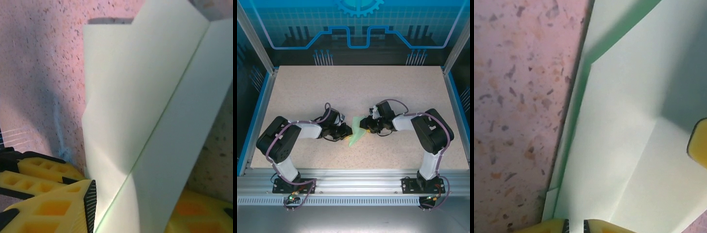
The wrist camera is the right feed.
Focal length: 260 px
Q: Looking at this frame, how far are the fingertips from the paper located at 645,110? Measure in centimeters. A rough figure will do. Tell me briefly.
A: Straight-line range from the fingertips to the paper located at 645,110: 5 centimeters.
